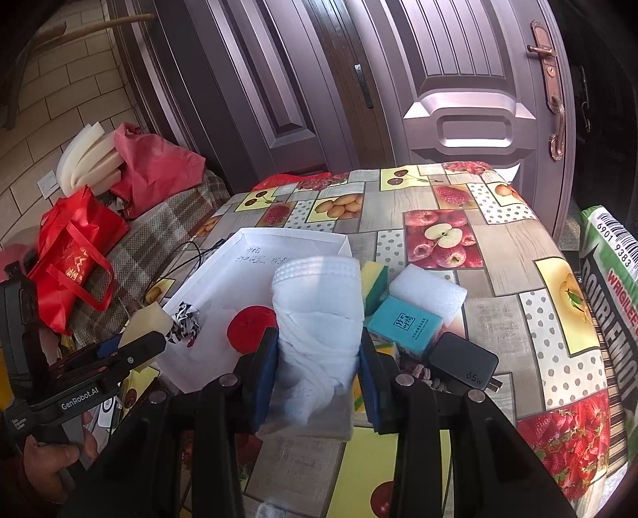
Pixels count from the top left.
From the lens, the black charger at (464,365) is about 18.1 cm away.
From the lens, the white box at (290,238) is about 44.6 cm away.
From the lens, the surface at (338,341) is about 9.6 cm away.
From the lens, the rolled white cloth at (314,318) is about 9.8 cm away.
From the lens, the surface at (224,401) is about 6.6 cm away.
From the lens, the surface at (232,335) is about 27.8 cm away.
